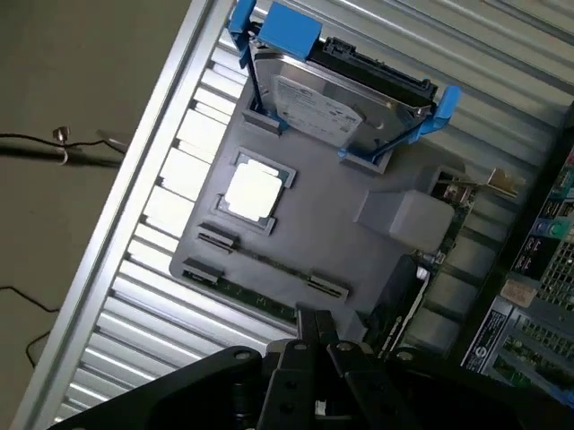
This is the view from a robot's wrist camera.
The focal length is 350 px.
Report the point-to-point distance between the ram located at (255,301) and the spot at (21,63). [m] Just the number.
1.351
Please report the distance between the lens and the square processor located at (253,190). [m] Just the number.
0.312
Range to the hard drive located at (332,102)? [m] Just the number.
0.206
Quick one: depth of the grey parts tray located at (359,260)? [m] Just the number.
0.329
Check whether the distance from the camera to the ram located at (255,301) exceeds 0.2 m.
Yes.
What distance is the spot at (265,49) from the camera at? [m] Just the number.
0.181
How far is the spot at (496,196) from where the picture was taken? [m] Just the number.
0.331
